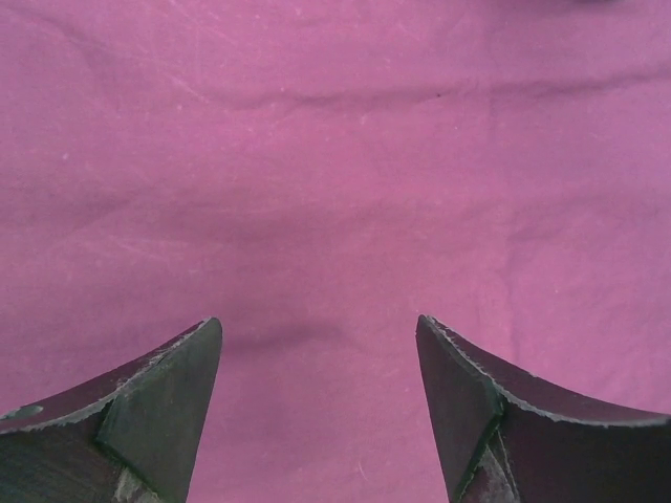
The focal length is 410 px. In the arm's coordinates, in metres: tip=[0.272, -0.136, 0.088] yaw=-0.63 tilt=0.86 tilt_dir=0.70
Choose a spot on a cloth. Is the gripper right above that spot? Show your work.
Cloth: pixel (301, 172)
Where the gripper would land: (288, 298)
Error right in the image ~ 0.007 m
Error up in the image ~ 0.067 m
Image right, in the arm's axes = (cos(yaw), sin(yaw)) = (cos(-0.63), sin(-0.63)) = (0.808, -0.589)
Image up, in the arm's axes = (-sin(yaw), cos(yaw)) = (0.589, 0.808)
Move = error right * image right + error up * image up = 0.007 * (0.808, -0.589) + 0.067 * (0.589, 0.808) = (0.045, 0.050) m
Goal = tip + move = (0.272, -0.136) + (0.045, 0.050) = (0.317, -0.086) m
Distance to move = sqrt(0.045**2 + 0.050**2) = 0.067 m
Lined up (within 0.02 m)? 0.067 >= 0.02, so no
